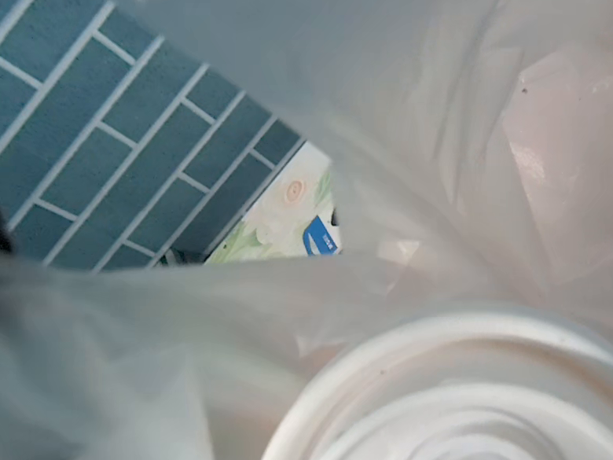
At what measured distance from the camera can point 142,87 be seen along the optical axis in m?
0.569

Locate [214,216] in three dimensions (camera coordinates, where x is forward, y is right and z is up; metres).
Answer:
(0.661, -0.093, 0.010)

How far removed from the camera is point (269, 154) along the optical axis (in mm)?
641

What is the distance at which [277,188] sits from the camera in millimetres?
583

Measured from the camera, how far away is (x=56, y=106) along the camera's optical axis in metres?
0.559

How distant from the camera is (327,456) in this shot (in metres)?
0.083

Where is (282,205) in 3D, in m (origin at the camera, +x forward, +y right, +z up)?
(0.565, -0.017, 0.020)

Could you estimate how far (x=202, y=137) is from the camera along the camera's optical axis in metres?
0.610

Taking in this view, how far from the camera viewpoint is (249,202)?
0.665 meters

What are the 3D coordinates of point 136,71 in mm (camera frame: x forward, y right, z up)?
(563, -139, 128)

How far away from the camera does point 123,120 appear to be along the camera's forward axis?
22.87 inches

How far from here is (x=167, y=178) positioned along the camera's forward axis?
2.044 feet
